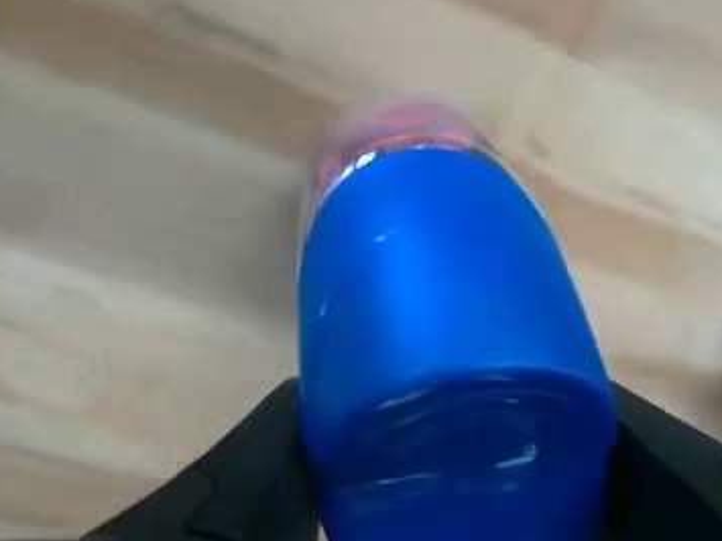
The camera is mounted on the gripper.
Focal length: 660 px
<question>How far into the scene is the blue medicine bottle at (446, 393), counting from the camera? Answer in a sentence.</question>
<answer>Along the camera's viewing axis, the blue medicine bottle at (446, 393) is 0.076 meters out.</answer>
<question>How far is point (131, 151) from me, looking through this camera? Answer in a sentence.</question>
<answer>Point (131, 151) is at a depth of 0.158 meters.</answer>
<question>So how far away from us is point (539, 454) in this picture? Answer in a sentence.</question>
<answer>The z-distance from the camera to point (539, 454) is 0.080 meters.</answer>
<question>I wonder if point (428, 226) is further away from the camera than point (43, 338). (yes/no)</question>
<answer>no</answer>
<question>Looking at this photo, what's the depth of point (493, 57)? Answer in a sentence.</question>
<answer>The estimated depth of point (493, 57) from the camera is 0.154 meters.</answer>
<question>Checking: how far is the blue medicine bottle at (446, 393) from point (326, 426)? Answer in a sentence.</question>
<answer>The blue medicine bottle at (446, 393) and point (326, 426) are 0.016 meters apart.</answer>
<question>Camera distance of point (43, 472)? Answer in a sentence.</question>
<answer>From the viewpoint of this photo, point (43, 472) is 0.191 meters away.</answer>
